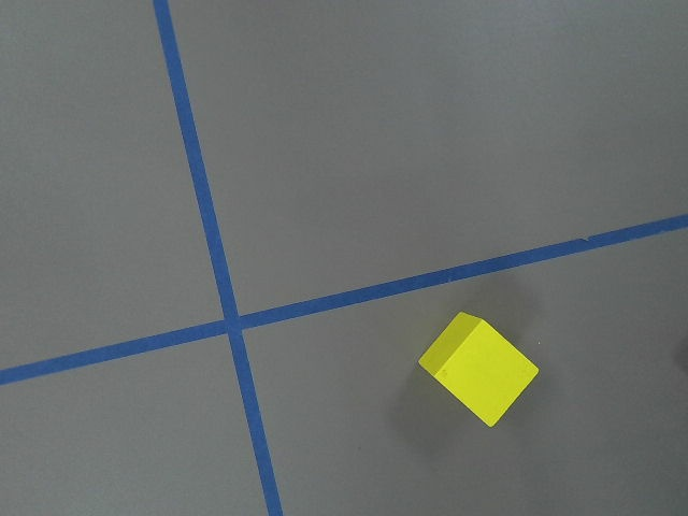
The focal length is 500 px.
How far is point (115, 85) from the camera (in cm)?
34.3
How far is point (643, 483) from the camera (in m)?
0.381
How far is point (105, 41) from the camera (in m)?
0.342
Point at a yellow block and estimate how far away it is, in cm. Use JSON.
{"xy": [469, 359], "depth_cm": 31.7}
